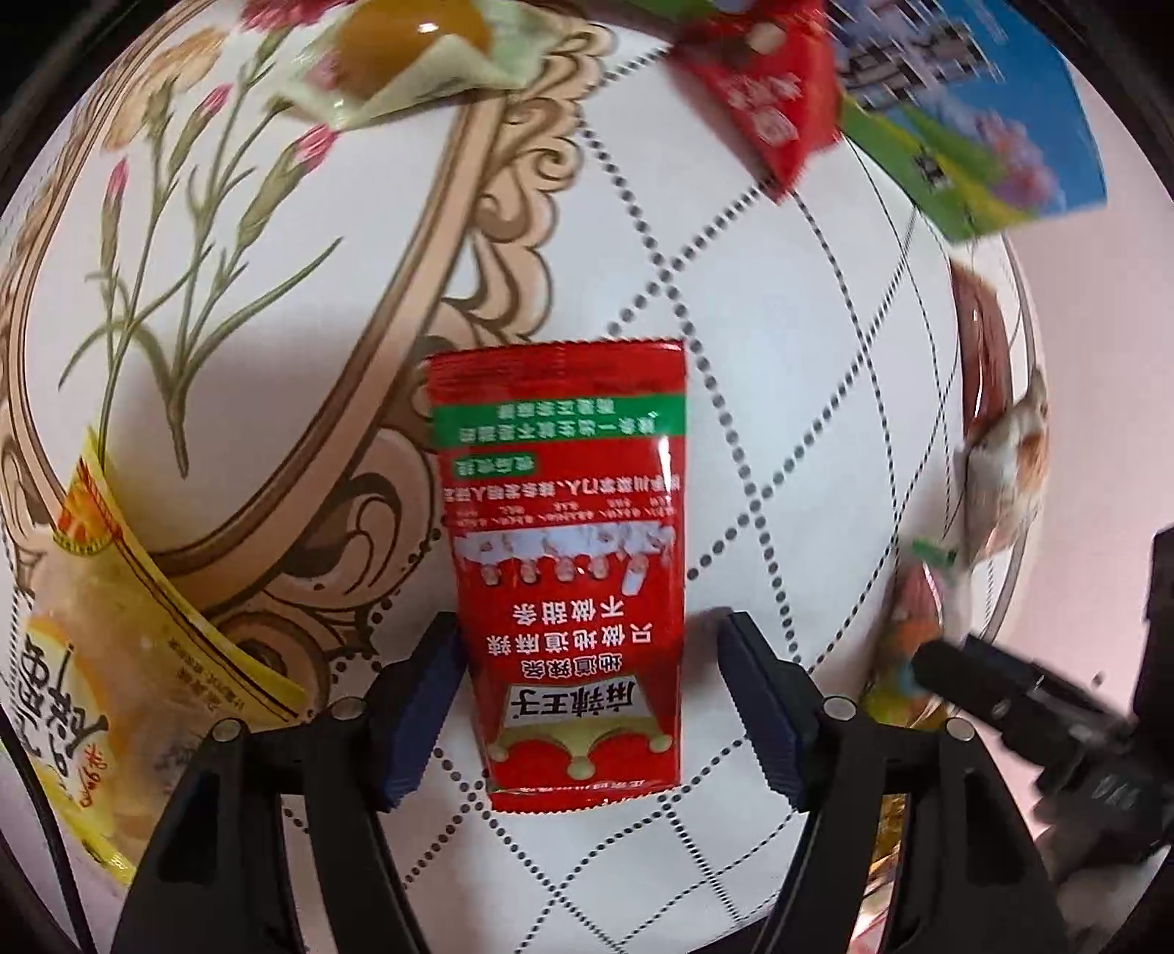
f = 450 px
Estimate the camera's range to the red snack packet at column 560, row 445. About 8 cm
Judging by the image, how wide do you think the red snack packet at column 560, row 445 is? About 4 cm
